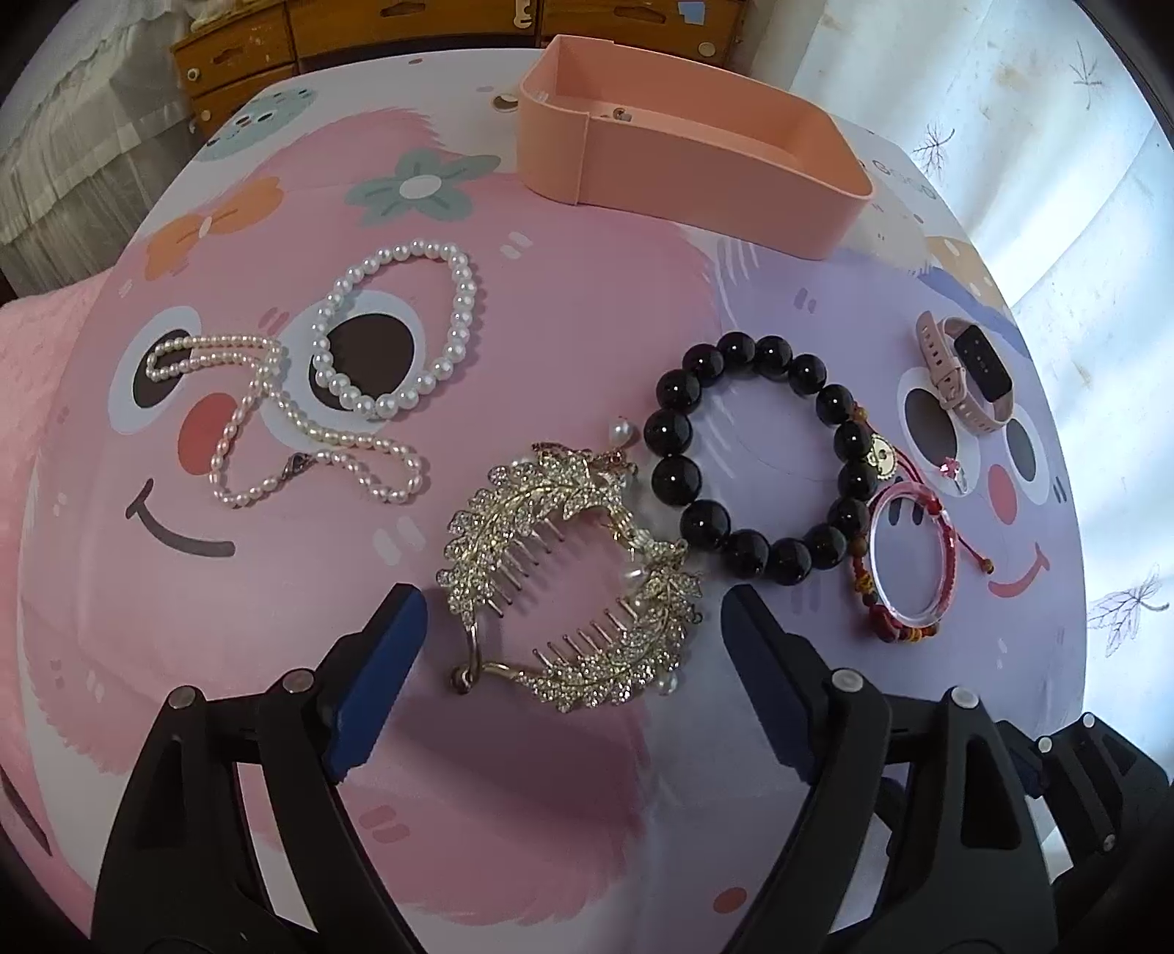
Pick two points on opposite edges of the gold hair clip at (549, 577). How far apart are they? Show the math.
Real size ≈ 7.1 cm
Endpoints: (448, 594), (685, 556)
Size in pixels = √((685 − 448)² + (594 − 556)²) = 240 px
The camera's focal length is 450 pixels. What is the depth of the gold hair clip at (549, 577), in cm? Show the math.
Depth = focal length × real size ÷ size in pixels = 450 × 7.1 ÷ 240 = 13.3 cm
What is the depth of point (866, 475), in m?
0.138
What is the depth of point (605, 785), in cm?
10.7
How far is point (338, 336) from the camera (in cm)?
15.0
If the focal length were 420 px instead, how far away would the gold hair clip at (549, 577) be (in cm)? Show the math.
Depth = focal length × real size ÷ size in pixels = 420 × 7.1 ÷ 240 = 12.4 cm
